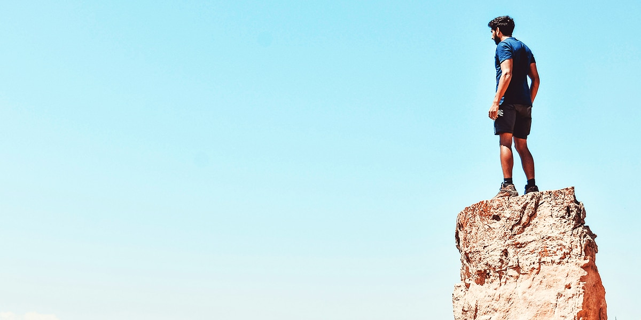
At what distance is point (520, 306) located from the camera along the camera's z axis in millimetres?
6145

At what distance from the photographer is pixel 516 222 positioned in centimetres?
634

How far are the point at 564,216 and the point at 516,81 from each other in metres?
1.61

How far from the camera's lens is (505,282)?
631 centimetres

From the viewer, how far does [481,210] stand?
662cm

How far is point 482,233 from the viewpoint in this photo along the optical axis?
657 cm

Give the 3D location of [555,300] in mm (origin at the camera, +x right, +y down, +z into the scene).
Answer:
(2117, 1264, 5941)

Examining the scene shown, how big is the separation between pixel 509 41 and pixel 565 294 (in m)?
2.70

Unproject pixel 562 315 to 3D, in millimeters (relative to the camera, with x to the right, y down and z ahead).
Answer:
(2155, 1385, 5863)

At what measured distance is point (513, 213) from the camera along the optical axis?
6383 mm

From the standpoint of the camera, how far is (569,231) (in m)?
6.01

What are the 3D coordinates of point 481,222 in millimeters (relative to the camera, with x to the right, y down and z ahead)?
(1611, 628, 6594)

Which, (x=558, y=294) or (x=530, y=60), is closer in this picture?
(x=558, y=294)

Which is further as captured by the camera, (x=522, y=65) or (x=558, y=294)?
(x=522, y=65)

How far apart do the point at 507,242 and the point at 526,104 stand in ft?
5.15

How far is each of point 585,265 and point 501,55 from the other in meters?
2.33

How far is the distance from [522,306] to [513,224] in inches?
30.5

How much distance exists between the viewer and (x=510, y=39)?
7047 mm

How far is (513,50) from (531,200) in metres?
1.66

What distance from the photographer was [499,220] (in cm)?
647
